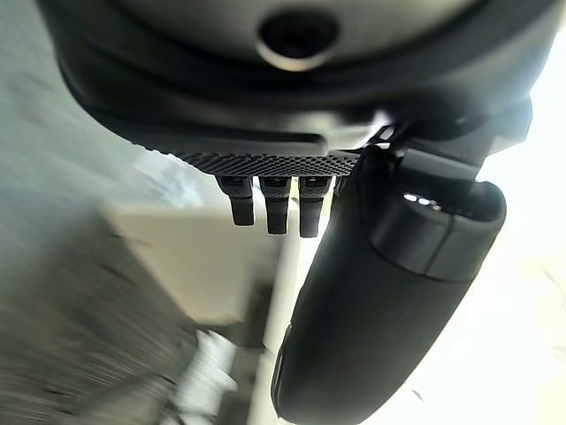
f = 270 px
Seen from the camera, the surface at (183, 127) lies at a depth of 55mm.
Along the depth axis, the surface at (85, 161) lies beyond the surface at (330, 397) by 805mm.
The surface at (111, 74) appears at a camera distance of 47mm.
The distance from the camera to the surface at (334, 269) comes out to 63mm.
